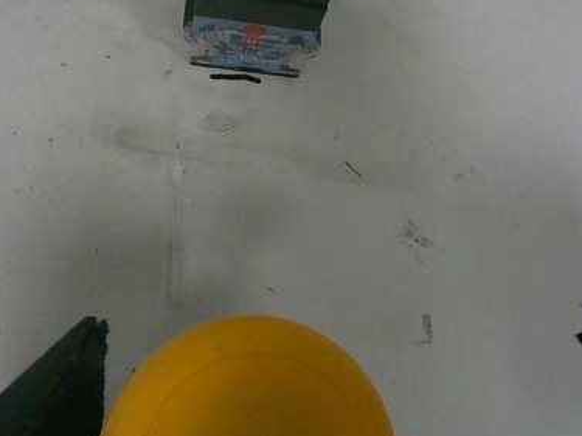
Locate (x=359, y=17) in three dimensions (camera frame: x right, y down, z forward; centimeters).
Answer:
(2.1, -6.3, 19.2)

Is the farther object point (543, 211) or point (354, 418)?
point (543, 211)

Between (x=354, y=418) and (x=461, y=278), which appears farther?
(x=461, y=278)

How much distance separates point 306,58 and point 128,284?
0.08 meters

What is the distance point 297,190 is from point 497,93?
2.91 inches

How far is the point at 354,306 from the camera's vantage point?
164 millimetres

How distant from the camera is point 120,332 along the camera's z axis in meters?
0.15

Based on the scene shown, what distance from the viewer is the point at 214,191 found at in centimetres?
16.6

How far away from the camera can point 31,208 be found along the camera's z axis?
0.508 feet

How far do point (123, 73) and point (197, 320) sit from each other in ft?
0.24

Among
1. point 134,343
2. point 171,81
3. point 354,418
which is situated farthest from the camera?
point 171,81

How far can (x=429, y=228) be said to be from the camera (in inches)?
6.90

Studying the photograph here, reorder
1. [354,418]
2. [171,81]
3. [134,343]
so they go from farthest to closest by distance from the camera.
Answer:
[171,81] > [134,343] > [354,418]

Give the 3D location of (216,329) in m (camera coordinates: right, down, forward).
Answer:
(-0.010, 0.015, 0.083)

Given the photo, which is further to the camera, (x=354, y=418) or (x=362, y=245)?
(x=362, y=245)

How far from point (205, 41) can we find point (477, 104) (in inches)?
3.39

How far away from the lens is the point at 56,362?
84 millimetres

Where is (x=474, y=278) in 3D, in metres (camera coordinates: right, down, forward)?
(0.051, 0.017, 0.174)

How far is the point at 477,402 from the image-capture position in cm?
16.4

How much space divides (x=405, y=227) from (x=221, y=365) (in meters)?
0.10

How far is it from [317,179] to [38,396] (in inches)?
4.25

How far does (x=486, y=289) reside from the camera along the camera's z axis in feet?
0.57

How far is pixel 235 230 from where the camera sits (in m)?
0.16
